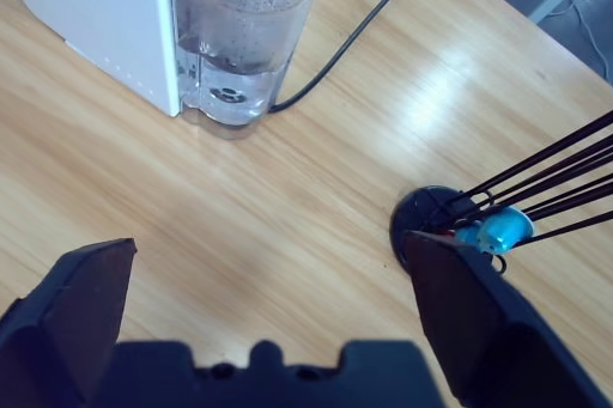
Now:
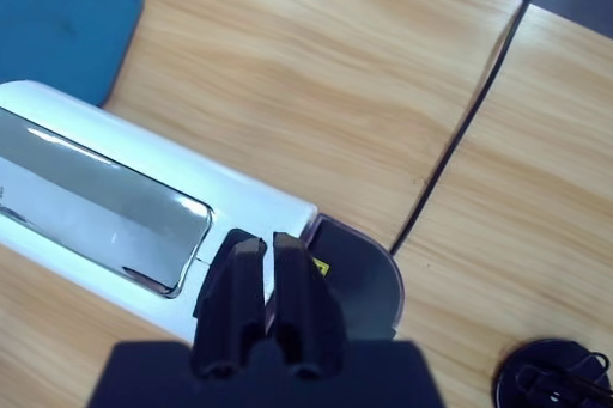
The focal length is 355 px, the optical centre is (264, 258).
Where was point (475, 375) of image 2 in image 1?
[377, 211]
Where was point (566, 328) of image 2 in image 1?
[455, 184]
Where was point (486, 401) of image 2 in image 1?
[385, 237]
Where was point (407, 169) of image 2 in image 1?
[334, 23]
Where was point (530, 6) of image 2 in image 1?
out of view
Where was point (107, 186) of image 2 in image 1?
out of view
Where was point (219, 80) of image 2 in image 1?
out of view
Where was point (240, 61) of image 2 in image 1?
out of view
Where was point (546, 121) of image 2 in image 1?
[443, 24]
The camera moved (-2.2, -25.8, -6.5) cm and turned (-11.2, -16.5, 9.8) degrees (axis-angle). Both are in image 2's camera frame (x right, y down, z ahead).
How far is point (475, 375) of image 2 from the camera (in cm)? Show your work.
Match in image 1: (377, 211)
Lens distortion: small
With the camera's turn undone = (377, 211) rotated by (11.2, 16.5, -9.8) degrees = (496, 91)
Disparity in y = 91 - 375 = -284 px
Pixels from centre = 91 - 258 = -167 px
Depth = (focal length * move down - pixels from centre * move ahead) / disparity = (355 * (-25.8) - (-167) * (-6.5)) / (-284) = (-9159 - 1085.5) / (-284) = -10244.5 / (-284) = 36.1 cm
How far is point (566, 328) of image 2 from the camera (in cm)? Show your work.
Match in image 1: (455, 184)
Lens distortion: small
With the camera's turn undone = (455, 184) rotated by (11.2, 16.5, -9.8) degrees = (613, 24)
Disparity in y = 24 - 328 = -304 px
Pixels from centre = 24 - 258 = -234 px
Depth = (focal length * move down - pixels from centre * move ahead) / disparity = (355 * (-25.8) - (-234) * (-6.5)) / (-304) = (-9159 - 1521) / (-304) = -10680 / (-304) = 35.1 cm
